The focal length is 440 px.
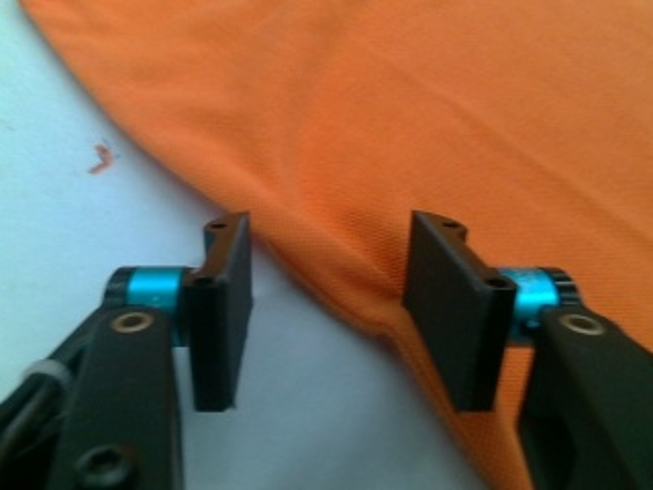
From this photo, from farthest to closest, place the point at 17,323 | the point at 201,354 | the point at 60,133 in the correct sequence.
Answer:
the point at 60,133 → the point at 17,323 → the point at 201,354

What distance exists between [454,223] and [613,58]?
0.141 m

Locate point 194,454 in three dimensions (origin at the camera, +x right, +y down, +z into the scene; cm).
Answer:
(-2.8, 4.5, 9.2)

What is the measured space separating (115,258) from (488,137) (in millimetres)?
118

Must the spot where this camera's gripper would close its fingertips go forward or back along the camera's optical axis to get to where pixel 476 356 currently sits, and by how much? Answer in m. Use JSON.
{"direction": "back", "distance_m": 0.038}

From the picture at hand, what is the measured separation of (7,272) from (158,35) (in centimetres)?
9.8

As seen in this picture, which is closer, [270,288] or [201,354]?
[201,354]

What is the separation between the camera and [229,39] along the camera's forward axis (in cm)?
15.7

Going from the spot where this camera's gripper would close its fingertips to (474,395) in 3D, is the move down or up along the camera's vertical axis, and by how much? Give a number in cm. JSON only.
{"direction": "down", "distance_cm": 1.8}

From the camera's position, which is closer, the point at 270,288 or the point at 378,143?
the point at 270,288

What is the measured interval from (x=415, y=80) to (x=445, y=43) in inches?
1.06

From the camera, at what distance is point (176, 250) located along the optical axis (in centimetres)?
11.4

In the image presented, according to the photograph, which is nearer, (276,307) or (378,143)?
(276,307)

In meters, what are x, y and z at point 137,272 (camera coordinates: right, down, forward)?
(-0.035, 0.005, 0.079)

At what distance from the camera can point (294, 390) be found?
102mm

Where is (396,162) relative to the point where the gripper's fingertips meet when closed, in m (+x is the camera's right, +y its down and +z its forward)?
(0.020, -0.032, 0.018)

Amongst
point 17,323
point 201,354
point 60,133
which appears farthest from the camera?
point 60,133

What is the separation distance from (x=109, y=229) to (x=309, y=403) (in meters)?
0.069

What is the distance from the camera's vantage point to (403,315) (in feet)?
0.325

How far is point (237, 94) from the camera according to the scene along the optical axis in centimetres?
13.5

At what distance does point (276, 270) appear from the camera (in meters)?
0.101

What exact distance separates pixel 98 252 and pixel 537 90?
0.159 metres

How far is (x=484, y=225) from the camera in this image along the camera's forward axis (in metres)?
0.122

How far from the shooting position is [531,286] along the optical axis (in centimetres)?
8.3

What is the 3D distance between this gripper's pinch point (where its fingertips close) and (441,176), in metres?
0.046

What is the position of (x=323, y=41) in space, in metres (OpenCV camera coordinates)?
(-0.001, -0.074, 0.162)

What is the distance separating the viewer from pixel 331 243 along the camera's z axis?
0.103 metres
